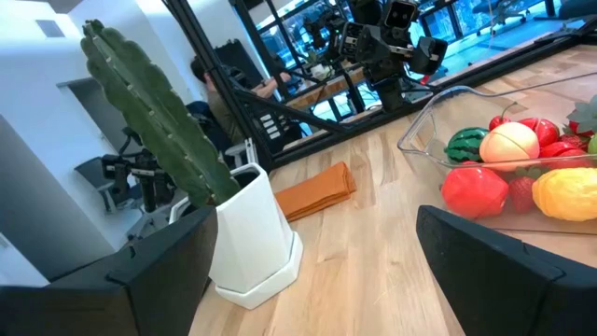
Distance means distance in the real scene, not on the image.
The spot at pixel (431, 198) and the spot at pixel (167, 87) are fourteen inches apart.
From the viewpoint of this photo, the spot at pixel (443, 242) is four inches away.
The z-distance from the camera to the spot at pixel (431, 198) is sixteen inches.
The estimated depth of the spot at pixel (20, 129) from the camera is one hundred fourteen inches.
